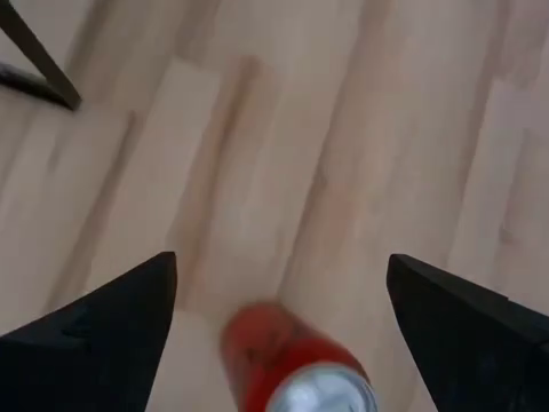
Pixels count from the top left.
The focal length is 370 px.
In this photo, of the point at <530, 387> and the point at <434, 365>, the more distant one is the point at <434, 365>.
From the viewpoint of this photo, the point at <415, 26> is 33.4 centimetres away.
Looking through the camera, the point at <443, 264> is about 32.6 centimetres away.
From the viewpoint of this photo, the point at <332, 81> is 30.9 centimetres away.
